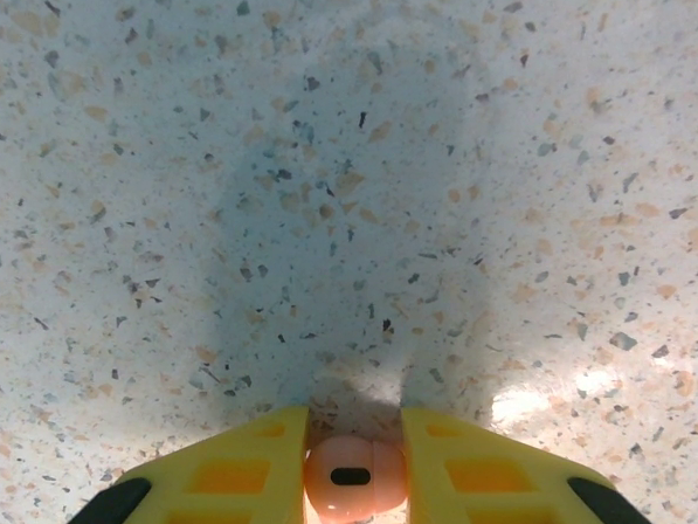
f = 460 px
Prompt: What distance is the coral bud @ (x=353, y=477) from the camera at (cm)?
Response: 8.2 centimeters.

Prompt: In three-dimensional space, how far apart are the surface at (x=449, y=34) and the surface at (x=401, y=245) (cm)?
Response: 3.6 centimeters.

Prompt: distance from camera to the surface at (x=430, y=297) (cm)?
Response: 8.6 centimeters.

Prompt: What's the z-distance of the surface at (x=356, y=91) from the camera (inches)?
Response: 3.0 inches.

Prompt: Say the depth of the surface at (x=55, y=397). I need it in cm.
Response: 9.6 centimeters.

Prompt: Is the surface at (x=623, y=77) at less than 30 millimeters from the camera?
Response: No.

